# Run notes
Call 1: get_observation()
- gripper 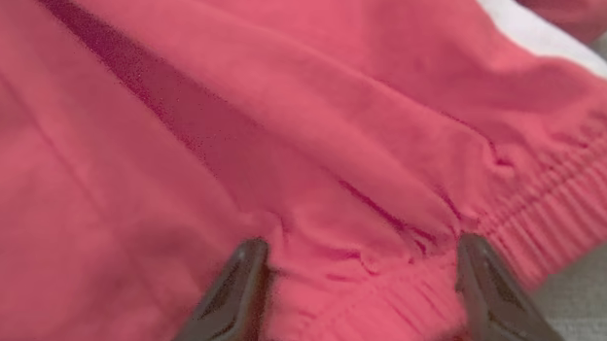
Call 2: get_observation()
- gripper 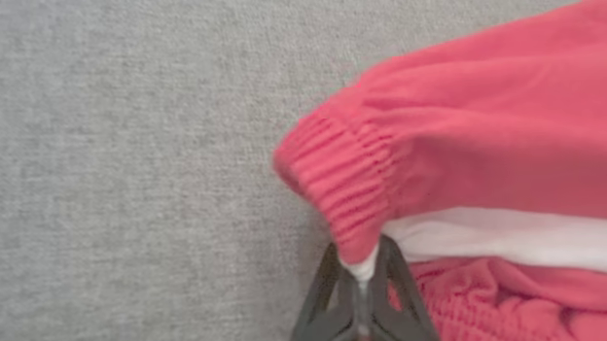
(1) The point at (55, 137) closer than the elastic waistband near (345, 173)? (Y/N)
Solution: N.
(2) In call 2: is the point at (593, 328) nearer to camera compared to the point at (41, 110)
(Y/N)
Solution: Y.
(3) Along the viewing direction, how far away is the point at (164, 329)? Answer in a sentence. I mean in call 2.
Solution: The depth of the point at (164, 329) is 10.5 centimeters.
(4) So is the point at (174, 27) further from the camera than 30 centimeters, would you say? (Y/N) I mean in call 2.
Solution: N.
